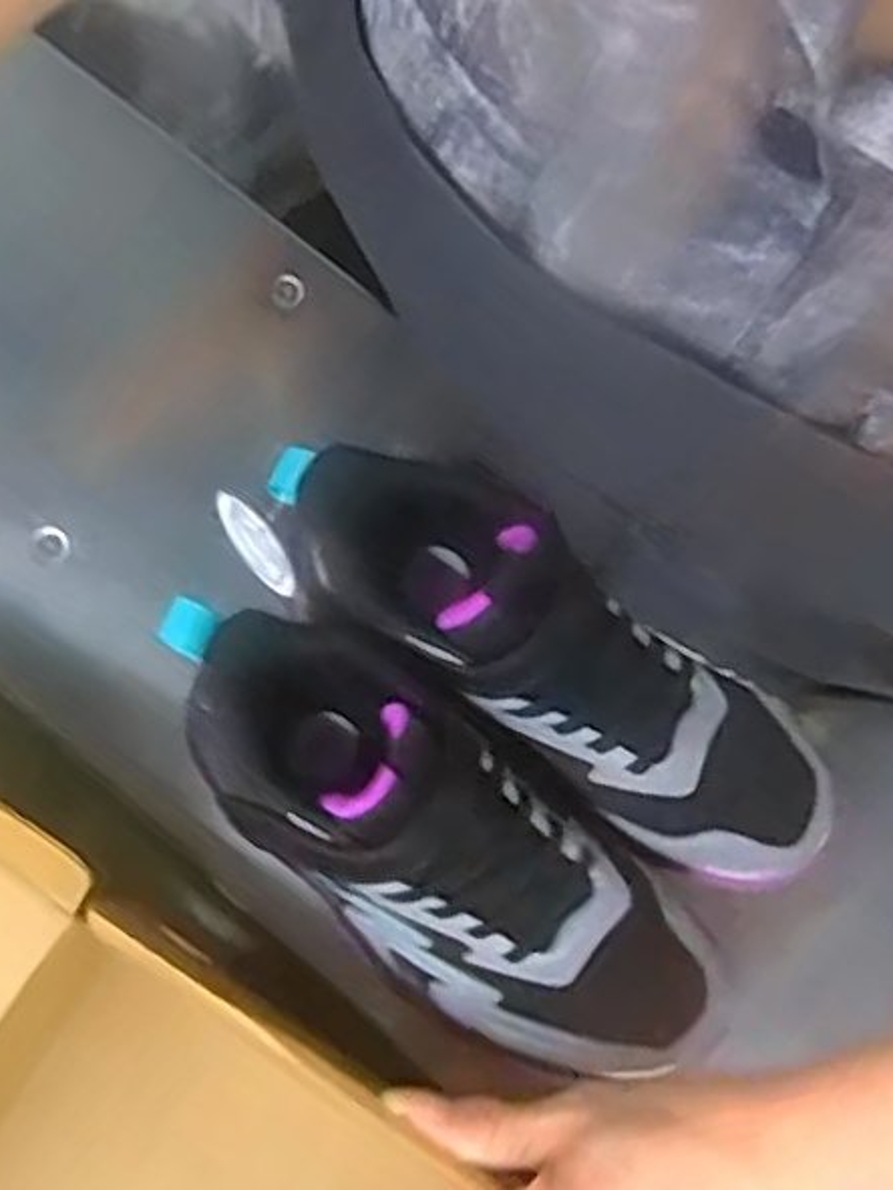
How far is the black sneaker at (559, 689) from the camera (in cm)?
41.1
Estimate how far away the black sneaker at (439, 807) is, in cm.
39.3
